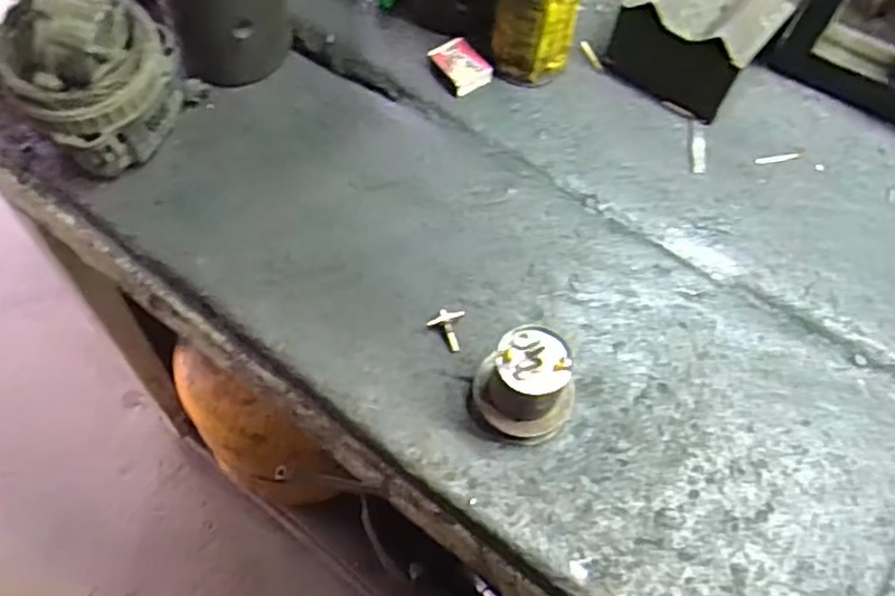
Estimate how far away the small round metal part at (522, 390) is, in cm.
51.5
